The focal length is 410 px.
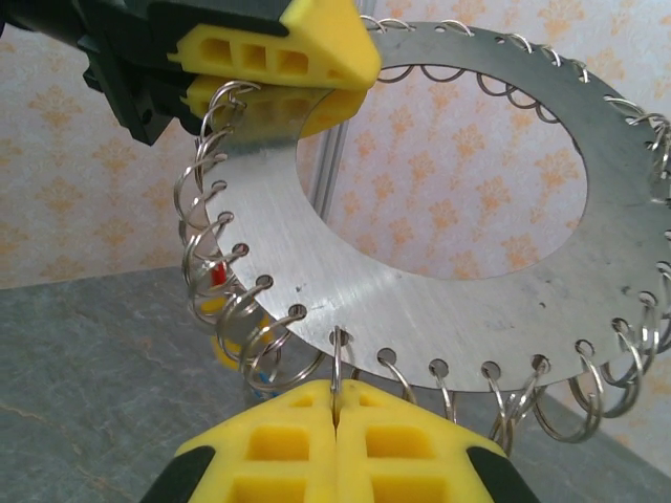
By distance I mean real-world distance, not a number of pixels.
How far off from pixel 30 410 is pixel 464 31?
1.509ft

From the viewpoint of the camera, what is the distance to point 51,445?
347mm

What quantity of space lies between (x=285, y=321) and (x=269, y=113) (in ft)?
0.235

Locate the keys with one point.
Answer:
(218, 279)

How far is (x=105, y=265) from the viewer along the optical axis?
26.32 inches

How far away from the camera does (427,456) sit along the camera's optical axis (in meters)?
0.068

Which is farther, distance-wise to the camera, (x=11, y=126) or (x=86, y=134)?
(x=86, y=134)

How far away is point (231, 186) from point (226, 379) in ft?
1.288

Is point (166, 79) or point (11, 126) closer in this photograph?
point (166, 79)

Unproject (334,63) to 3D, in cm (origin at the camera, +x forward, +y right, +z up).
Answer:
(12.8, -0.1, 5.8)

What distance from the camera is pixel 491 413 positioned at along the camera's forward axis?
0.502 m

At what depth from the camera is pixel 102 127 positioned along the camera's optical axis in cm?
58.0

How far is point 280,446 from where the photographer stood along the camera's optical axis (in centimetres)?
7.2

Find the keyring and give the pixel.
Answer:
(419, 304)

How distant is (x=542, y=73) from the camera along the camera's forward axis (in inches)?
5.61

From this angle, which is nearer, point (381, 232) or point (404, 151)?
point (404, 151)

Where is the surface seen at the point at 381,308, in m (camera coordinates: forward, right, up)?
(0.098, 0.010, -0.014)

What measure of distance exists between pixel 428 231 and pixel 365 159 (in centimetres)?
20.4

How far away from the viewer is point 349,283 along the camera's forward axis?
0.101 metres
